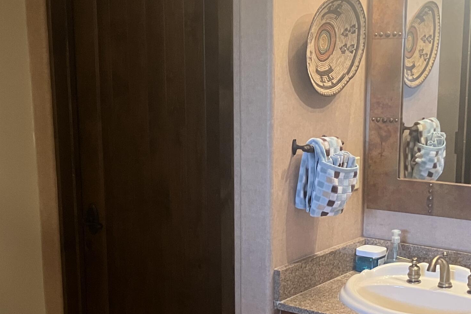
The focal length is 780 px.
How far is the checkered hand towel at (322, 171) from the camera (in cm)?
245.6
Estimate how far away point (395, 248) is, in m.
2.70
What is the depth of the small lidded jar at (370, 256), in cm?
280.4
